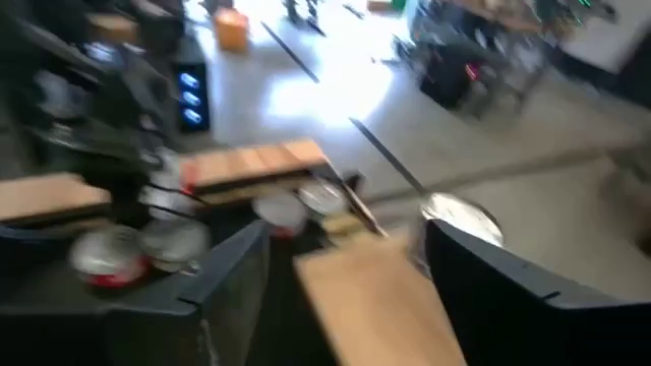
The spot at pixel (299, 33) is at a depth of 4.35 meters.
The spot at pixel (370, 168) is at a depth of 2.27 meters.
The spot at pixel (452, 185) is at a depth of 2.25 meters.
The spot at pixel (480, 292) is at a depth of 0.07 meters.
